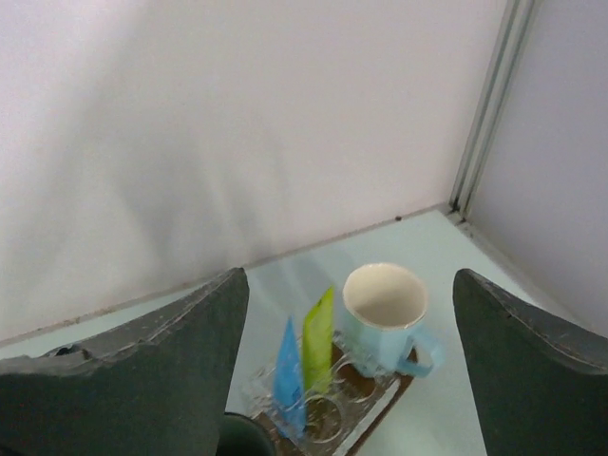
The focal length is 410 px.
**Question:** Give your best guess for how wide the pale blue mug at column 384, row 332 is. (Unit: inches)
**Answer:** 3.2 inches

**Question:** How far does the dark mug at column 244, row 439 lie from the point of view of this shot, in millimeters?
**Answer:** 324 millimeters

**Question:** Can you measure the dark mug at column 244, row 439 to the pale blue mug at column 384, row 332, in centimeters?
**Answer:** 14.4 centimeters

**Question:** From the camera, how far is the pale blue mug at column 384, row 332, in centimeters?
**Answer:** 36.8 centimeters

